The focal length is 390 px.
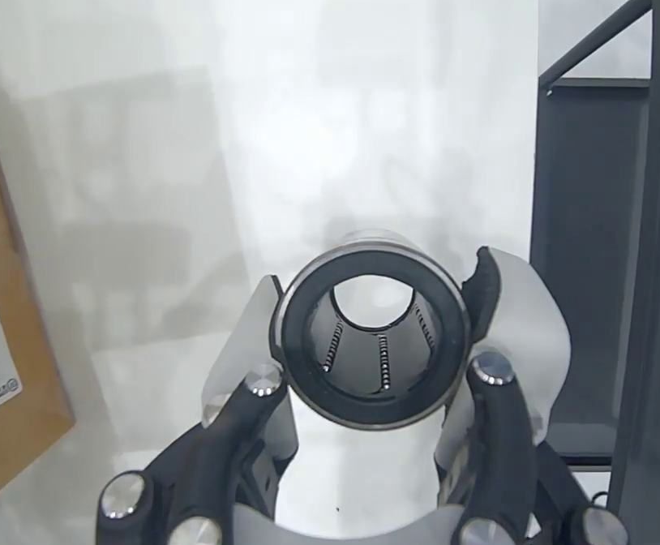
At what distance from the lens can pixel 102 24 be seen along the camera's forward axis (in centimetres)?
21.8

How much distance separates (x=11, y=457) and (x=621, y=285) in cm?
91.3

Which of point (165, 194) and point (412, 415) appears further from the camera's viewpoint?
point (165, 194)

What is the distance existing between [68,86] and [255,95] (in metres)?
0.109

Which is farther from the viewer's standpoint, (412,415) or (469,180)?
(469,180)

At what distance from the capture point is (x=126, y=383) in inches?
10.19

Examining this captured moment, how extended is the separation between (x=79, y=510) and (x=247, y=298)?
0.212m

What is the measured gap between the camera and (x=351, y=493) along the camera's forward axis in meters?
0.257

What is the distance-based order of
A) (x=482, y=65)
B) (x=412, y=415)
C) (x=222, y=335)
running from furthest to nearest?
1. (x=222, y=335)
2. (x=482, y=65)
3. (x=412, y=415)

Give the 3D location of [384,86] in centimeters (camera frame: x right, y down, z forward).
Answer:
(2.8, -10.1, 20.9)

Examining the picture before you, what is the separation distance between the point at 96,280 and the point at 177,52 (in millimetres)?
143

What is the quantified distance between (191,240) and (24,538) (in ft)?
0.911

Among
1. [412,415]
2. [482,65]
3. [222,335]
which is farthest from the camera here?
[222,335]

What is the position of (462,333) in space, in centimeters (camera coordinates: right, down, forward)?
(3.2, 1.5, 9.3)

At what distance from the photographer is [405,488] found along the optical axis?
252 mm

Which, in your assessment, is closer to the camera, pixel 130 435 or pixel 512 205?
pixel 512 205

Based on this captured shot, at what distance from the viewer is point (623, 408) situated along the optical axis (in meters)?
0.436

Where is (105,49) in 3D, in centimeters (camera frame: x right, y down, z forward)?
(-12.6, -12.5, 22.0)

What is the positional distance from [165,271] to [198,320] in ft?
0.118

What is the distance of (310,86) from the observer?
213 millimetres

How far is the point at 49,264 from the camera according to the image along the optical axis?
24.8 centimetres

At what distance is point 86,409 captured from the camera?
266 millimetres

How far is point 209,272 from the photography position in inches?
9.42
